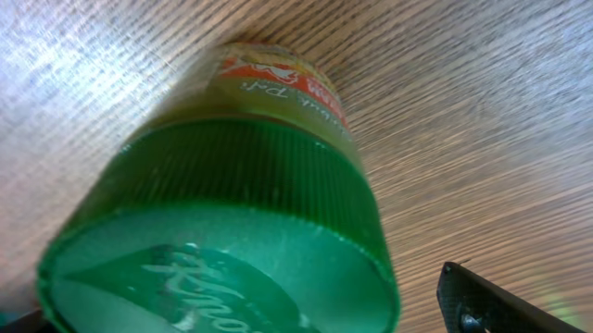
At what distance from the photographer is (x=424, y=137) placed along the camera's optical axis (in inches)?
5.13

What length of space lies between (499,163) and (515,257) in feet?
0.264

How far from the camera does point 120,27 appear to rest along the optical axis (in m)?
0.103

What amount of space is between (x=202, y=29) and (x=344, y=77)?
0.176 ft

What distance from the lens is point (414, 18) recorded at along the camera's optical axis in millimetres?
102

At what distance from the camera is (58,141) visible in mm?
128

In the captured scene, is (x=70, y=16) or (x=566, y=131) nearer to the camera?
(x=70, y=16)

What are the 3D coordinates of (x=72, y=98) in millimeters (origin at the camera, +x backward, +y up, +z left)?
(-117, 27, 87)

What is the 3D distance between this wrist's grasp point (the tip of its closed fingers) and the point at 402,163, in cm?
7.6

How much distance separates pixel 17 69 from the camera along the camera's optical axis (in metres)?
0.110

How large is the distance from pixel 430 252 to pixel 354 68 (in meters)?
0.123

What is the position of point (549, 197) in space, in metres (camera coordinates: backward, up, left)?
(-0.152, -0.016, -0.131)

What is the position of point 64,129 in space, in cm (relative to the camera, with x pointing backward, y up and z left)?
(-12.5, 1.6, 9.6)

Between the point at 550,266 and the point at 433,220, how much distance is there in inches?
3.81

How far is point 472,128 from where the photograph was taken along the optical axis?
128 millimetres

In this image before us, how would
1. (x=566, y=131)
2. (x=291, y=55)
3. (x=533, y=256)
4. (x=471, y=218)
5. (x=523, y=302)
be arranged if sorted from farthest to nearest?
(x=533, y=256) → (x=471, y=218) → (x=566, y=131) → (x=291, y=55) → (x=523, y=302)

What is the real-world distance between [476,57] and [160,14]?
4.48 inches

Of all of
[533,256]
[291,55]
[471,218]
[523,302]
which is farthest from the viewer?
[533,256]

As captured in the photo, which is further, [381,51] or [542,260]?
[542,260]

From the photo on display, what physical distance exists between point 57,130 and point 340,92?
0.119 metres

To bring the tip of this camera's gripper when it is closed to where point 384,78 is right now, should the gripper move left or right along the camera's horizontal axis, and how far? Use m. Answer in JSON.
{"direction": "right", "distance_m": 0.035}

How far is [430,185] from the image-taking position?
14.6 centimetres

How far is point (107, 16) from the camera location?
10.0 cm

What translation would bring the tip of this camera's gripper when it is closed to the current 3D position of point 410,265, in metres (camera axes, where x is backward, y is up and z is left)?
(-0.089, -0.027, -0.072)

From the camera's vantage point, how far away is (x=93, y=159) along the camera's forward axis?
13.4 centimetres

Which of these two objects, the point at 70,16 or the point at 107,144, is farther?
the point at 107,144

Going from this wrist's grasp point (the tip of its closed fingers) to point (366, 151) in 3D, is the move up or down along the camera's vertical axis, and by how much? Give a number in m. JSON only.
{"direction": "up", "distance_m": 0.041}
